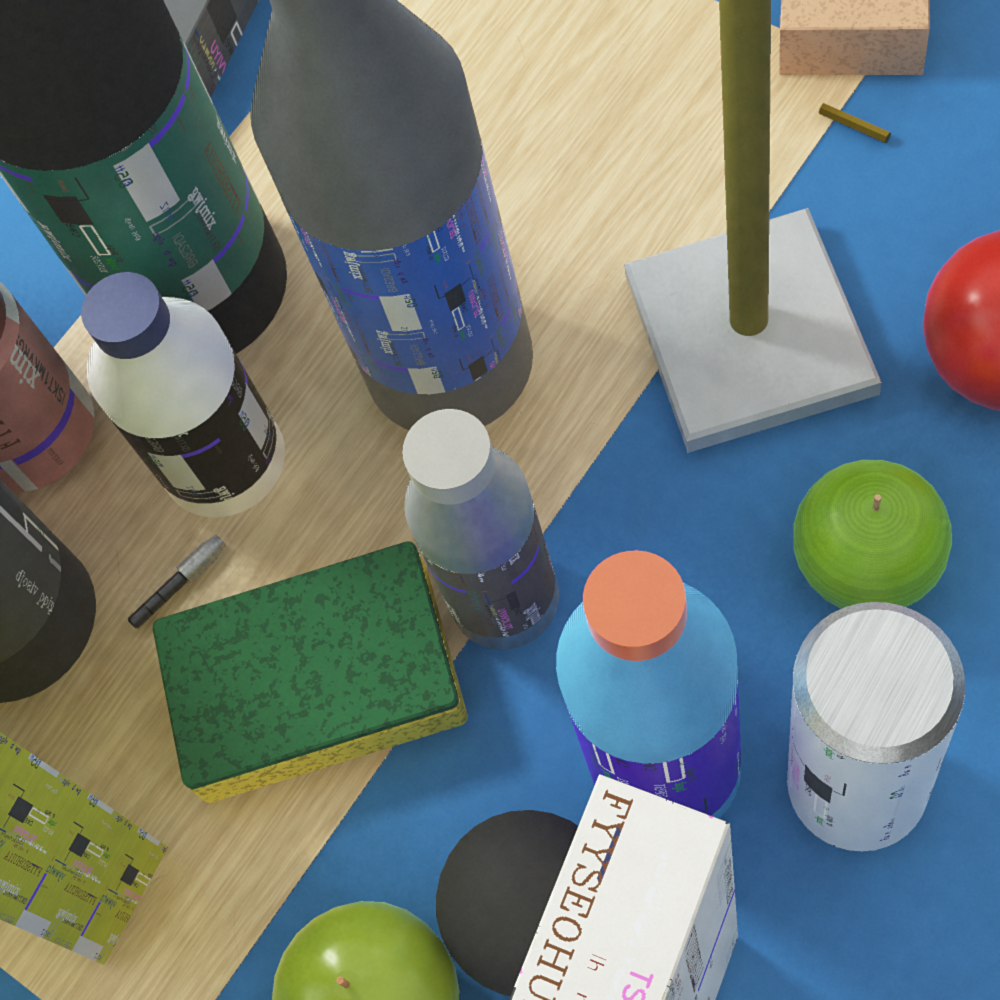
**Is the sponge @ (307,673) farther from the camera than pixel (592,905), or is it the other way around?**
the sponge @ (307,673)

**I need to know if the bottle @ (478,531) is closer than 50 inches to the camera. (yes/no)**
yes

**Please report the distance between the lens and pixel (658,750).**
21.0 inches

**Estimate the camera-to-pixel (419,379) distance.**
26.9 inches

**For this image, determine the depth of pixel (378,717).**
25.6 inches

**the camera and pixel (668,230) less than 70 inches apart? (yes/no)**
yes

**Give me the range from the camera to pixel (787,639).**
26.5 inches

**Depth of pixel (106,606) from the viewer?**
28.3 inches

